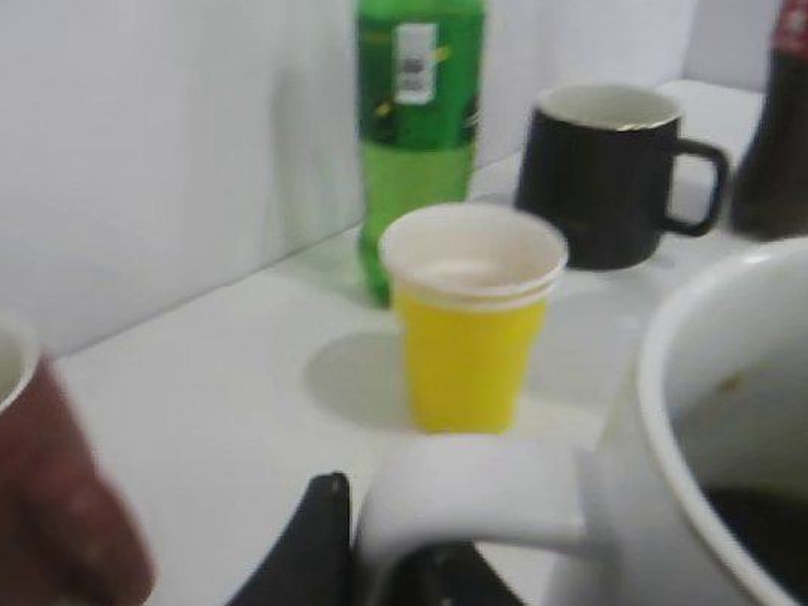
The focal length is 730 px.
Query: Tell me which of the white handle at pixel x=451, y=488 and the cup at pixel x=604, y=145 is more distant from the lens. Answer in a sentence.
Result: Between the cup at pixel x=604, y=145 and the white handle at pixel x=451, y=488, the one that lies farther from the camera is the cup.
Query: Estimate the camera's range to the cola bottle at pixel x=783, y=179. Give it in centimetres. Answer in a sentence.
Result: The z-distance from the camera to the cola bottle at pixel x=783, y=179 is 44.8 centimetres.
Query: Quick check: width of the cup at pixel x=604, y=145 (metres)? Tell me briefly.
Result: The cup at pixel x=604, y=145 has a width of 0.110 metres.
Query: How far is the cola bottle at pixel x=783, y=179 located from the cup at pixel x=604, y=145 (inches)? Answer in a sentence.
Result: distance from the cola bottle at pixel x=783, y=179 to the cup at pixel x=604, y=145 is roughly 5.3 inches
